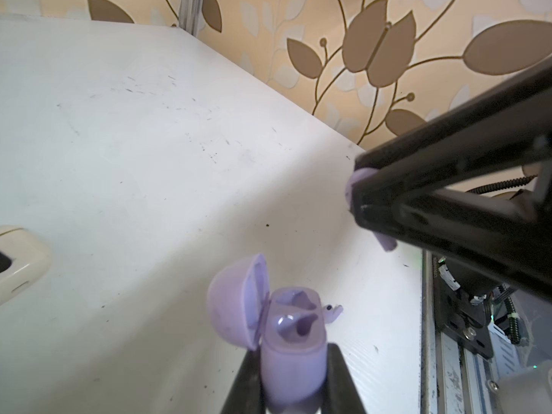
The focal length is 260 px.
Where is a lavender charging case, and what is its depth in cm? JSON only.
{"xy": [237, 292], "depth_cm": 7.6}
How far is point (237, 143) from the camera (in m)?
0.390
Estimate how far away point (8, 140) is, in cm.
23.8
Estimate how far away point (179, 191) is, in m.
0.279
